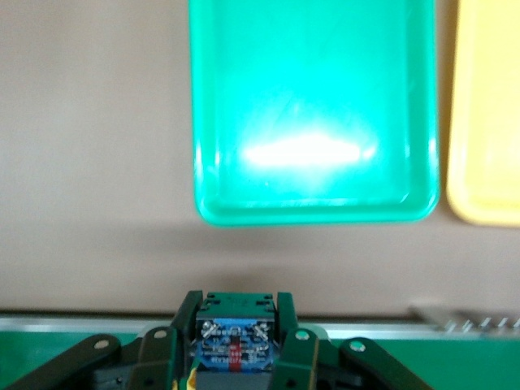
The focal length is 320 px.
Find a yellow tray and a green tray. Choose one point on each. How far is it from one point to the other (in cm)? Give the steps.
Yellow tray: at (484, 142), depth: about 33.6 cm
Green tray: at (314, 109), depth: about 34.6 cm
Offset across the image: about 18.6 cm
Depth offset = 34.6 - 33.6 = 1.0 cm
Total distance = sqrt(offset across the image^2 + depth offset^2) = sqrt(18.6^2 + 1.0^2) = 18.6 cm
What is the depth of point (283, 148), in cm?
34.7
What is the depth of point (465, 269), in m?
0.342
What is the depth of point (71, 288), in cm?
36.3
